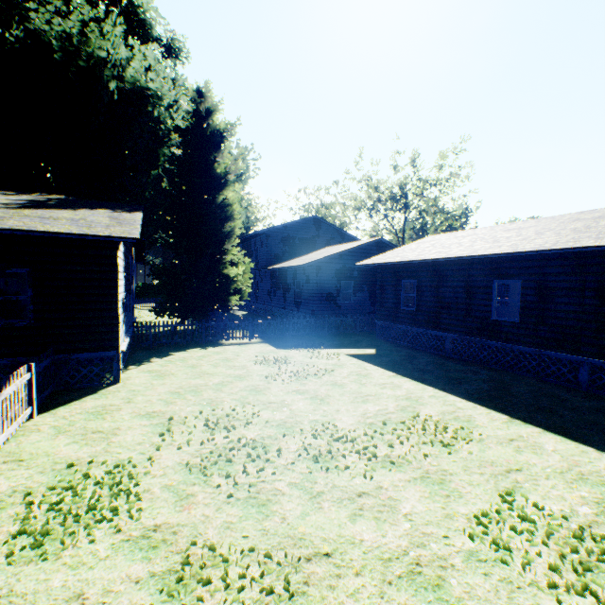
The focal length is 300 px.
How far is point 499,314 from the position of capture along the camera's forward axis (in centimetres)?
2175

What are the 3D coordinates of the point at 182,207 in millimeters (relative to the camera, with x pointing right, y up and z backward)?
(-7462, 5928, -18875)

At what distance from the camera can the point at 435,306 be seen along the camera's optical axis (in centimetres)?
1474

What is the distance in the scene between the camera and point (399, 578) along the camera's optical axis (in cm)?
339

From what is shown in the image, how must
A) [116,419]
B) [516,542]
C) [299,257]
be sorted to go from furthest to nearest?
1. [299,257]
2. [116,419]
3. [516,542]

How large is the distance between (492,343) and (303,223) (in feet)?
73.1

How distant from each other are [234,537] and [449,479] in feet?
11.8

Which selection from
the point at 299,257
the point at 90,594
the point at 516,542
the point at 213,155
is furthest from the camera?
the point at 299,257

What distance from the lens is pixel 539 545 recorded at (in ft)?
12.6

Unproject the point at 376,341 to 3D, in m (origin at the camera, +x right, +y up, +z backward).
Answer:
(4.31, -2.28, -17.56)

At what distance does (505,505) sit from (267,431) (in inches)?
172

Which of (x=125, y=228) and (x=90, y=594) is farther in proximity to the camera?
(x=125, y=228)

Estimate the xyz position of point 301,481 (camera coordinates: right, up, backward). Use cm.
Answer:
(-2, -297, -502)

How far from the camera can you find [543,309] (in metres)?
10.7

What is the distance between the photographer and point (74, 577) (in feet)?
10.9

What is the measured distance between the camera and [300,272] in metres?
22.4

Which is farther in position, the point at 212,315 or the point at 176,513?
the point at 212,315

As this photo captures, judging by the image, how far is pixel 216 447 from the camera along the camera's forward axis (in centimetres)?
595

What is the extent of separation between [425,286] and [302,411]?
10357 mm

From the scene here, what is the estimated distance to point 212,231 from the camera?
18234mm

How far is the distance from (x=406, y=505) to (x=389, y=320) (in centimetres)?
1365

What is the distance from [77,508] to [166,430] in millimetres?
2328

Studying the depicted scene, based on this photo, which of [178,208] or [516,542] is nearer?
[516,542]
